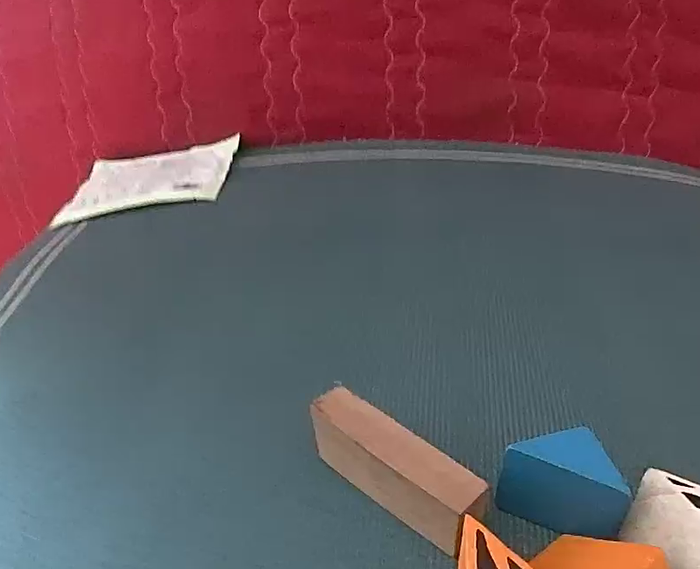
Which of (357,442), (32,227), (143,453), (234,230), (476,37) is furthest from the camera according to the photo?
(32,227)

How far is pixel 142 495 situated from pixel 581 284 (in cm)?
22.9

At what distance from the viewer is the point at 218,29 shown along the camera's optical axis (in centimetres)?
42.1

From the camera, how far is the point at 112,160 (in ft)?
1.558

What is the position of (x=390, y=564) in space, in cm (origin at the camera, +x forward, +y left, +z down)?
(14.6, -1.1, 8.3)

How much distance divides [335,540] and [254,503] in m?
0.032

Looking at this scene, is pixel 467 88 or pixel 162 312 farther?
pixel 467 88

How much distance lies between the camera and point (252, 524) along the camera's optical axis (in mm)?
163

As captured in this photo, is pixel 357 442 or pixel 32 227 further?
pixel 32 227

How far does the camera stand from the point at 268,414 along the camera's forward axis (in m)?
0.204

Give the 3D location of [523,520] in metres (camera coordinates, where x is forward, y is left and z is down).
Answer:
(0.154, -0.055, 0.074)

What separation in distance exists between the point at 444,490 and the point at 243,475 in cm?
7.9

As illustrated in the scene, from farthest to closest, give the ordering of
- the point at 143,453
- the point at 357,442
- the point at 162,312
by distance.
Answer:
the point at 162,312 → the point at 143,453 → the point at 357,442

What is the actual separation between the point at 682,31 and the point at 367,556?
1.544 ft

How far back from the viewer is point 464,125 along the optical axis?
1.459 ft

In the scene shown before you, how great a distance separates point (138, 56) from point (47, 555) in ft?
1.366

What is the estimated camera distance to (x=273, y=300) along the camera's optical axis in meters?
0.270

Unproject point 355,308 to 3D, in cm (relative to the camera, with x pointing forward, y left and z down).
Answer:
(25.7, -0.3, 1.2)

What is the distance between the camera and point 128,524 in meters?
0.166

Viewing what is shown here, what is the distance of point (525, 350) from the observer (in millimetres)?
224

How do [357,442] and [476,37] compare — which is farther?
[476,37]

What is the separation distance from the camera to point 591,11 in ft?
1.249

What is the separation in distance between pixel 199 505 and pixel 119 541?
33 millimetres
